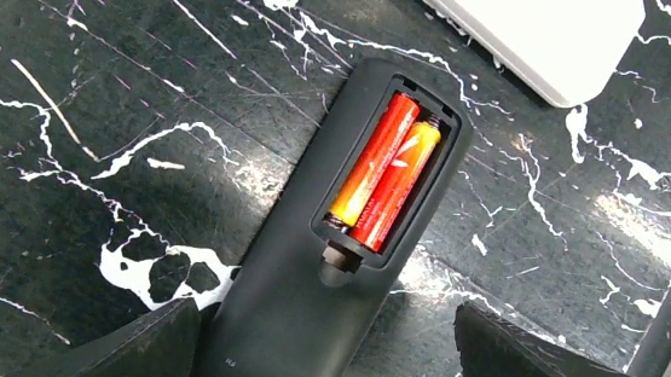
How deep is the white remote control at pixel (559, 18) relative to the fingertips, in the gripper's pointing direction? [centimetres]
8.1 centimetres.
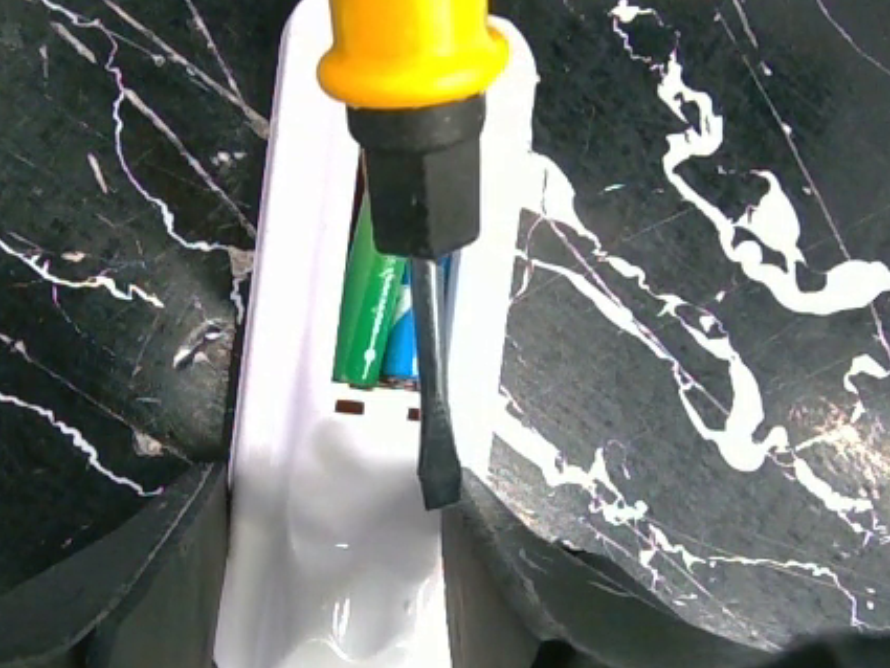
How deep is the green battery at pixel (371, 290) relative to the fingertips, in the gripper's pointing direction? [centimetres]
2.5 centimetres.
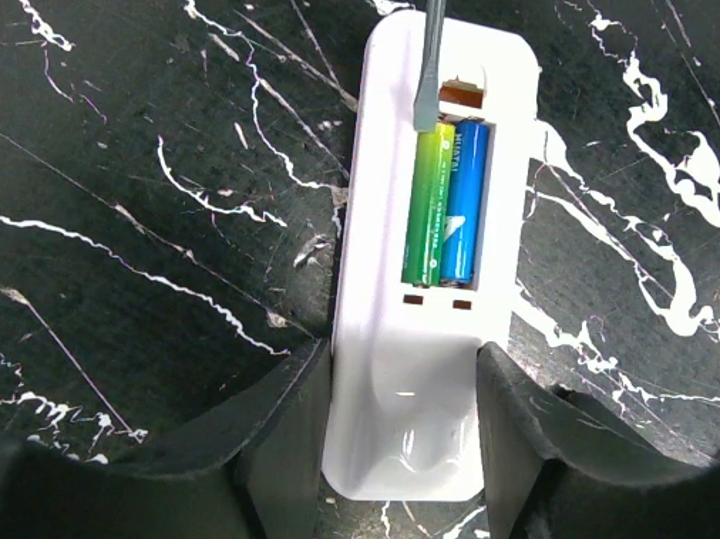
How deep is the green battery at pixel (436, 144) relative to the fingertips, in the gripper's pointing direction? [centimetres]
3.9 centimetres.
